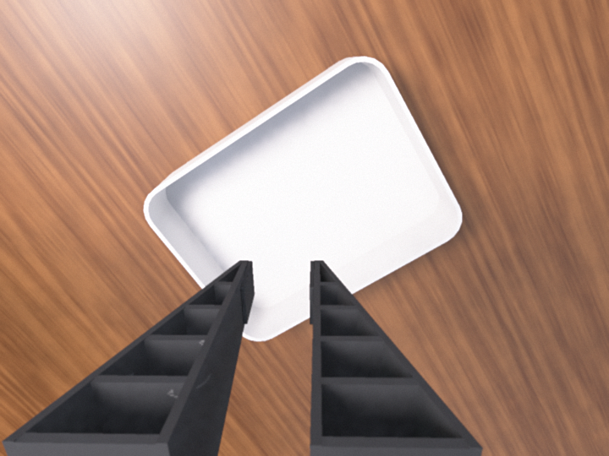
Is point column 169, row 216 farther from the camera than point column 497, row 431, or is it the other way around?
Point column 497, row 431.
Give me the depth of the bin at column 309, row 194.
0.401 m.
Is point column 261, row 426 at less than 0.7 m from the camera? (Y/N)
Y.
Give me the depth of point column 295, row 80.
0.367 m.
Work out how far point column 163, row 306 is from the camera's viewpoint.
0.445 m.
How far is point column 497, row 431 located from the bin at column 309, row 194?
0.373 m.
